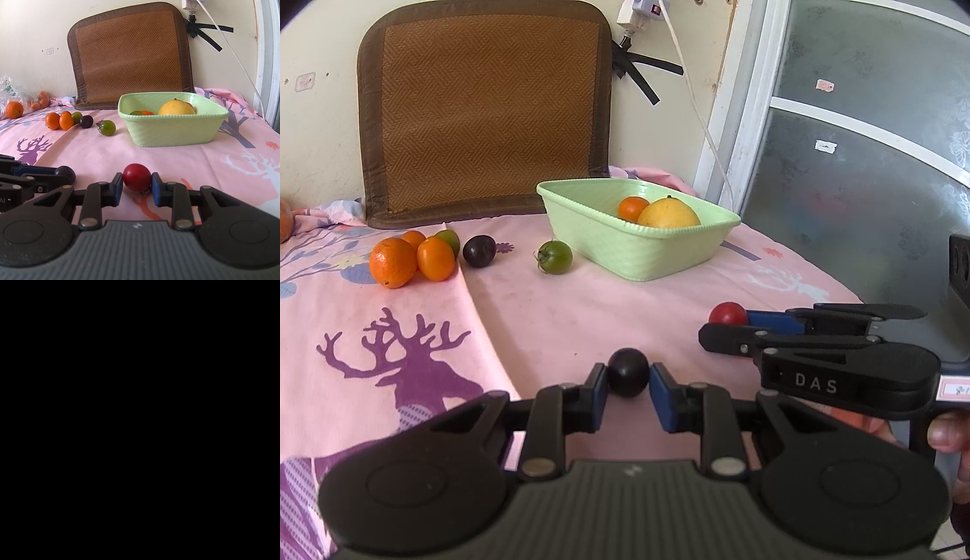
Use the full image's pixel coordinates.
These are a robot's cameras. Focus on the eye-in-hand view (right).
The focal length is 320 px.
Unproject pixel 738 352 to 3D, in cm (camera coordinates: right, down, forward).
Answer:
(6.3, 3.4, 18.3)

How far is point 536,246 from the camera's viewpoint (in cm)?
30.4

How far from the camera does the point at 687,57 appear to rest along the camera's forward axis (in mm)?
503

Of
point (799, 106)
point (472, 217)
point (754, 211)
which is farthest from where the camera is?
point (754, 211)

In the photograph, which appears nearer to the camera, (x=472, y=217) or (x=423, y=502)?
(x=423, y=502)

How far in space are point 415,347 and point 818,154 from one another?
621mm

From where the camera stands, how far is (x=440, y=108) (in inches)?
12.88

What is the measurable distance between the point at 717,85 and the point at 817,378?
0.684m

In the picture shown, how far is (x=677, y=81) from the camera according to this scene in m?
0.525

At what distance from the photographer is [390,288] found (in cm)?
19.5

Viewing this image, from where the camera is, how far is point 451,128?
0.348m

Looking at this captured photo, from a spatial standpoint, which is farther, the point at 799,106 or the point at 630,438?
the point at 799,106

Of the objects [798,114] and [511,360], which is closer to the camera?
[511,360]

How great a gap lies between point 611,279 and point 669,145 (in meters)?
0.456

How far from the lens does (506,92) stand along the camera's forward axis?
1.202 ft

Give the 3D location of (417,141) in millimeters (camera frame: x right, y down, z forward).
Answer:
(-297, -212, 330)

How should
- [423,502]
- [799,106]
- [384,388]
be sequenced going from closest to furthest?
[423,502] → [384,388] → [799,106]

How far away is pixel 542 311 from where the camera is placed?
0.215 metres

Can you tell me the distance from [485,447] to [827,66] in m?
0.676

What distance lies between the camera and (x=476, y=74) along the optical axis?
328 millimetres

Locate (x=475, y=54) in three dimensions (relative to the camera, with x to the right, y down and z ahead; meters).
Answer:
(-0.215, -0.332, 0.308)

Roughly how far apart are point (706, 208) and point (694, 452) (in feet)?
0.965

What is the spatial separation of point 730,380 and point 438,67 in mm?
496
